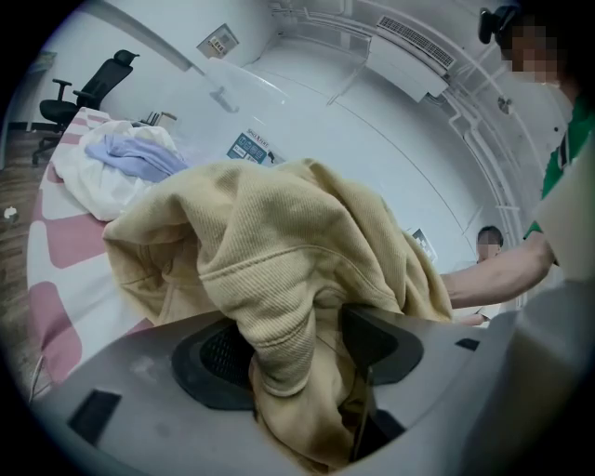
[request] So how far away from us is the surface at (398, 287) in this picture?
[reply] About 8.2 centimeters.
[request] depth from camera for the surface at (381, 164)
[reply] About 144.3 centimeters.
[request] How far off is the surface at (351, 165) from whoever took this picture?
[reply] About 151.4 centimeters.
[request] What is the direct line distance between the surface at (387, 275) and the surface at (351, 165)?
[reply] About 177.1 centimeters.
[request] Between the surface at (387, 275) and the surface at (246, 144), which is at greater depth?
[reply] The surface at (246, 144).
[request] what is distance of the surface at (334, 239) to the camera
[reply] About 8.3 centimeters.
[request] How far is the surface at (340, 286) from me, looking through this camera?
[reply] About 8.7 centimeters.
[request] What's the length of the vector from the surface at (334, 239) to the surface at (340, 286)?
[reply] About 3.2 centimeters.
